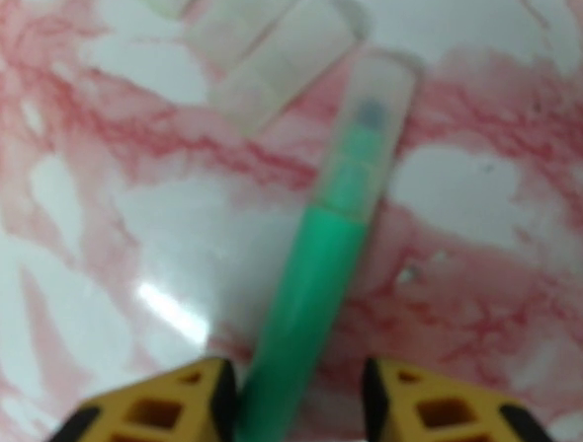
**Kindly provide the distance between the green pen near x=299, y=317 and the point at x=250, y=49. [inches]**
approx. 2.6 inches

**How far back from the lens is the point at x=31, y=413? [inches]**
approx. 4.8 inches

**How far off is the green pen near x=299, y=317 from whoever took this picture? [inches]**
approx. 3.5 inches

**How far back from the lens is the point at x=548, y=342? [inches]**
approx. 3.7 inches

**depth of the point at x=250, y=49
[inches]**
approx. 3.9 inches

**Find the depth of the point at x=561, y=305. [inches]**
approx. 3.6 inches

